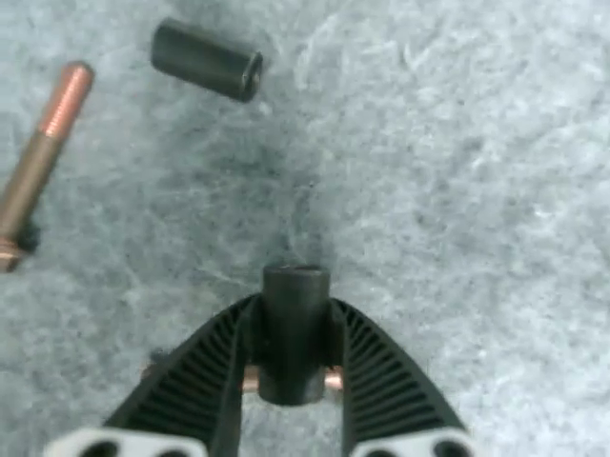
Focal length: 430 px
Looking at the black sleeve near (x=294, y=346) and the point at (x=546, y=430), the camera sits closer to the black sleeve near (x=294, y=346).
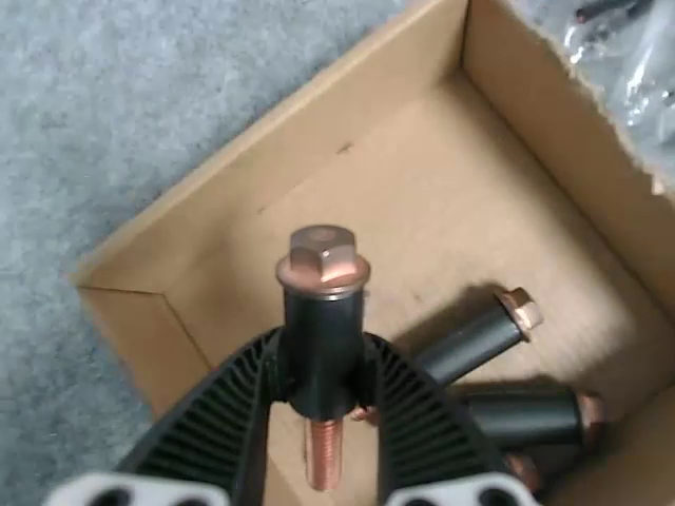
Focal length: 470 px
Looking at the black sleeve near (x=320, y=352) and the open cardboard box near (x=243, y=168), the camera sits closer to the black sleeve.
